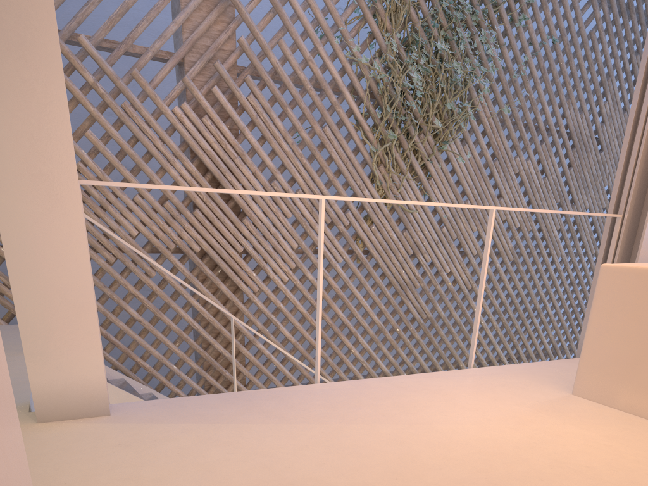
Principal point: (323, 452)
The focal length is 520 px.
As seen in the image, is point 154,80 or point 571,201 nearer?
point 154,80

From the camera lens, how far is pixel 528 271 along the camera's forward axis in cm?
385

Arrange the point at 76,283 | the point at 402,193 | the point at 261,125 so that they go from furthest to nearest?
the point at 402,193 → the point at 261,125 → the point at 76,283

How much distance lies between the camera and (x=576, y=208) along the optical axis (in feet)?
12.5

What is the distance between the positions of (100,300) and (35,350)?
4.85 ft

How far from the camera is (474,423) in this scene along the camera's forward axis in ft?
3.99

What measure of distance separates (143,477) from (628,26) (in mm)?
4491

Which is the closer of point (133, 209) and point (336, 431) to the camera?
point (336, 431)

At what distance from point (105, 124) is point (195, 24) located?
62 cm

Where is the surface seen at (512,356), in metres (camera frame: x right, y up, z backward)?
(1.45, 0.74, -4.01)

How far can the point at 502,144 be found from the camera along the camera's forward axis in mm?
3240

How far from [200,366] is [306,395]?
1609mm

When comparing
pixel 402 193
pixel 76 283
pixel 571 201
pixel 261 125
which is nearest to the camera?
pixel 76 283

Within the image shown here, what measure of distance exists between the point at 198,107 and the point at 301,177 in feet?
1.84

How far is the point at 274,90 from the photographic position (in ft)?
7.97

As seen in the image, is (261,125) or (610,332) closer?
(610,332)

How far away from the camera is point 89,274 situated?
1070 millimetres

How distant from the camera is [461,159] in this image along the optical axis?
9.45 ft

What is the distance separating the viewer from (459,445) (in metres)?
1.08

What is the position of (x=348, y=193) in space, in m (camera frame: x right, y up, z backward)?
(0.20, 2.13, -4.28)

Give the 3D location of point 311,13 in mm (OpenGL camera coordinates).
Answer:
(-88, 3113, -3694)

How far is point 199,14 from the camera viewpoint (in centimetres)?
225

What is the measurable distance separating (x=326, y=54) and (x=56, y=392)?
232 centimetres
